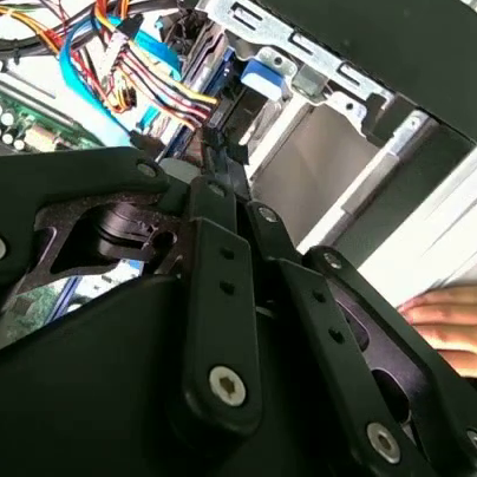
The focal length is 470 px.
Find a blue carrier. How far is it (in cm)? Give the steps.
Position in the image: (263, 74)
Edge pixels: (244, 68), (284, 92)
Size in pixels = sqrt((284 - 244)**2 + (92 - 68)**2) = 47 px
Actual size ~ 1.8 cm
Distance from the camera = focal length * actual size / size in pixels = 470 * 1.8 / 47 = 18.0 cm
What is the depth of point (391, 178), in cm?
19.0
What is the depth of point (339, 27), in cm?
16.2
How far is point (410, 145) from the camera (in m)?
0.186
